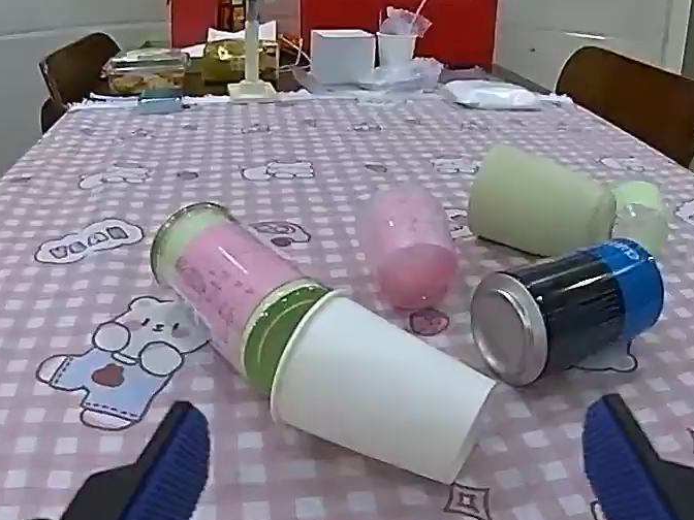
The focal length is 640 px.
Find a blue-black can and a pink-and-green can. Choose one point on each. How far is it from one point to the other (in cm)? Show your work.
Blue-black can: at (569, 310), depth ~ 33.5 cm
Pink-and-green can: at (239, 289), depth ~ 32.4 cm
Gap in the image plane ~ 17.6 cm
Depth gap = 33.5 - 32.4 = 1.1 cm
Straight-line distance = sqrt(gap in the image plane**2 + depth gap**2) = sqrt(17.6**2 + 1.1**2) = 17.6 cm
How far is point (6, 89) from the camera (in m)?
1.314
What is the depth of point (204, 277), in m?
0.344
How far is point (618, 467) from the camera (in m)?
0.096
